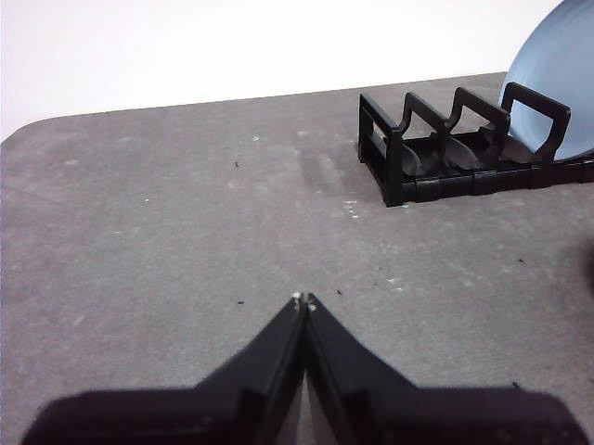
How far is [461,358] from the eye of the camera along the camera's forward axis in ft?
0.835

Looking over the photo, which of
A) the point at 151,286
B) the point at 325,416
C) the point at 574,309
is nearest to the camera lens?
the point at 325,416

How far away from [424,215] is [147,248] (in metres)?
0.249

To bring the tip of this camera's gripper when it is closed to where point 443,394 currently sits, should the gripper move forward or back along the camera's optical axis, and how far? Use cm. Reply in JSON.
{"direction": "back", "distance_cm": 7.7}

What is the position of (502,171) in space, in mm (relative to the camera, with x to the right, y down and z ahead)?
(192, -50, 409)

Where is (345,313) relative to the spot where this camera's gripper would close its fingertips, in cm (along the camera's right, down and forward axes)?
(2.9, 3.5, 15.6)

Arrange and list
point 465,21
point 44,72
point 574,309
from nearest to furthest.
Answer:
point 574,309 < point 44,72 < point 465,21

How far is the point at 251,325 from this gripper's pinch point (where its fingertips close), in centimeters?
16.1

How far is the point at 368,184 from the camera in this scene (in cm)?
44.2

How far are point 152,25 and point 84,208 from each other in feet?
1.214

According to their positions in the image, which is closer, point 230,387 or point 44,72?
point 230,387

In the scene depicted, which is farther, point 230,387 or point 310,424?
point 310,424

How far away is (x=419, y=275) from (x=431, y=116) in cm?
17.1

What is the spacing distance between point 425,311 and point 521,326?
5.9 cm

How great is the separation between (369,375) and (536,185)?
1.318ft

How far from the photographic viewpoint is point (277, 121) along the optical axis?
0.616 metres

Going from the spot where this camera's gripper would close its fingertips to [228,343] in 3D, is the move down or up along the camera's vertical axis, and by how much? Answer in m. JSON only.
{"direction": "down", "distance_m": 0.051}

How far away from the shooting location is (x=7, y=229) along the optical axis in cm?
40.2

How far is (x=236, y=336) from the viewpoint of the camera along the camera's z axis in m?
0.277

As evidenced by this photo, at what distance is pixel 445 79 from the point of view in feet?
2.514

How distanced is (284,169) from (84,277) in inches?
9.32

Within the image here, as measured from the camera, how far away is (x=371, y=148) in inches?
18.24

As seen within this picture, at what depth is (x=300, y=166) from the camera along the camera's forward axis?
487 mm

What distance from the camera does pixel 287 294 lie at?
0.308 metres

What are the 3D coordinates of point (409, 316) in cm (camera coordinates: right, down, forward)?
(7.1, 6.3, 28.4)

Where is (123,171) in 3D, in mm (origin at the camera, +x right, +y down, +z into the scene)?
(-211, -60, 496)
